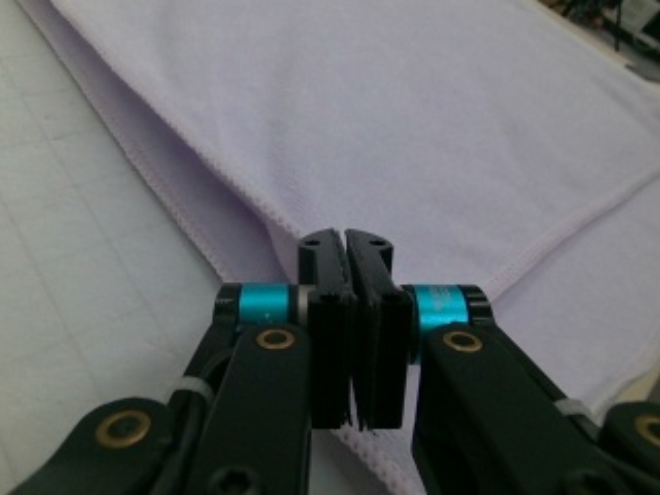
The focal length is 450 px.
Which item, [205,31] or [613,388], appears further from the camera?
[205,31]

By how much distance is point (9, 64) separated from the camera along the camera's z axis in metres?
0.16

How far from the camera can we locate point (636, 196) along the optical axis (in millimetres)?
247

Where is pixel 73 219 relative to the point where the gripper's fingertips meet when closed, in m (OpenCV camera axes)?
(-0.077, -0.016, 0.012)

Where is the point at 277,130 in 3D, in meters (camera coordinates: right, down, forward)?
(-0.021, -0.047, 0.179)

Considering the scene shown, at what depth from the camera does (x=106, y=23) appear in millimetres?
187

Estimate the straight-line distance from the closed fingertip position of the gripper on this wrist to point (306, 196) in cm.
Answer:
5.5

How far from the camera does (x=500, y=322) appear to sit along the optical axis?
15.7 centimetres

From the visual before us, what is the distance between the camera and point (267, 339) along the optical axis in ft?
0.24

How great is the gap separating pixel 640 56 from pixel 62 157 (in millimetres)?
3292

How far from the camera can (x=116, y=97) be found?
0.537ft

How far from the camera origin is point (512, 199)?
20.5cm

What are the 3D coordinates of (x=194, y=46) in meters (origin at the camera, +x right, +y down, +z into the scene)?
(-0.061, -0.091, 0.198)

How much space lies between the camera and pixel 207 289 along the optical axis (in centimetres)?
12.8

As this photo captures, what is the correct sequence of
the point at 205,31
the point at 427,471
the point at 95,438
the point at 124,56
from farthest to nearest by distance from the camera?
the point at 205,31 → the point at 124,56 → the point at 427,471 → the point at 95,438

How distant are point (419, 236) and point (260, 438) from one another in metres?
0.13

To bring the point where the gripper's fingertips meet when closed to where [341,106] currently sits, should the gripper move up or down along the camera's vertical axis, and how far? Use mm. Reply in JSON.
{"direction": "up", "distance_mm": 71}

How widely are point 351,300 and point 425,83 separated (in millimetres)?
191

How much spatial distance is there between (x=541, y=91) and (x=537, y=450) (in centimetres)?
27.8

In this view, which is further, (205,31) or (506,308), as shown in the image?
(205,31)

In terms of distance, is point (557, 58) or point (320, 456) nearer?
point (320, 456)

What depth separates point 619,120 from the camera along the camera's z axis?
0.975ft

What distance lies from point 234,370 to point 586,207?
0.21 meters

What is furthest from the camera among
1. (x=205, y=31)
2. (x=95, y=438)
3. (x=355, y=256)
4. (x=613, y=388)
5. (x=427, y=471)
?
(x=205, y=31)

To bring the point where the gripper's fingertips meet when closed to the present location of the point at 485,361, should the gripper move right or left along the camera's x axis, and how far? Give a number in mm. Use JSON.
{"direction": "right", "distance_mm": 22}

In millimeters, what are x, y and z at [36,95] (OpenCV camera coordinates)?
(-105, -54, 151)
